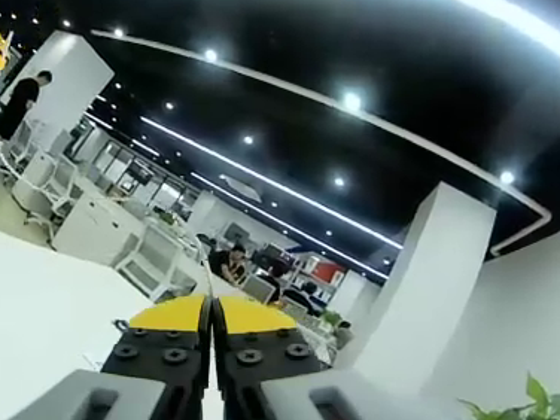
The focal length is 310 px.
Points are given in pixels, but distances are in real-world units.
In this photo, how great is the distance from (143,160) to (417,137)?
12.871 ft

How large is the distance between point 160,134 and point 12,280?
4.491 meters

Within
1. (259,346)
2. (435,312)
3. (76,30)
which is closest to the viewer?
(259,346)

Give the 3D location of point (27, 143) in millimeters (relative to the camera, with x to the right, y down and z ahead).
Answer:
(-3174, -756, 2990)

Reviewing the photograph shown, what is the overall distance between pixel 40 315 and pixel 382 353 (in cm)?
257.6

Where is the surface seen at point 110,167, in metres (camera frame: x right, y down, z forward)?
(-2.551, -0.604, 4.257)

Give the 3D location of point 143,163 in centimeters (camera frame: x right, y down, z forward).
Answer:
(-205.9, -69.1, 442.2)

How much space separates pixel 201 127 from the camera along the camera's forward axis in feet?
15.281

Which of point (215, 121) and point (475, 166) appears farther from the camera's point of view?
point (215, 121)

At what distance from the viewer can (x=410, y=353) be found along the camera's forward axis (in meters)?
2.363

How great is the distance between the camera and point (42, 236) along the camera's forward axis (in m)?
2.674

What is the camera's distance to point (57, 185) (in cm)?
280.9

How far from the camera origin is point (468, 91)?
81.86 inches

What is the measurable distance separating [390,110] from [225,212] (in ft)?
10.316

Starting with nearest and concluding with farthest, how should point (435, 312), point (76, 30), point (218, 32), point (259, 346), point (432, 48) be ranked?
point (259, 346) → point (432, 48) → point (435, 312) → point (218, 32) → point (76, 30)

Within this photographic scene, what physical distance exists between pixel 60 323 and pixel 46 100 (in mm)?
4519

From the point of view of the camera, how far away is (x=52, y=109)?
360.9 centimetres

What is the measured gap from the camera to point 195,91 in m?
4.247

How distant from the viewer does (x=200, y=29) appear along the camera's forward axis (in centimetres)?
292.3

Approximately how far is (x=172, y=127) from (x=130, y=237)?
8.292 ft

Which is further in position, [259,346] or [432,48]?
[432,48]

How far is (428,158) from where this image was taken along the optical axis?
3.085 meters

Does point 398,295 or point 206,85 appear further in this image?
point 206,85
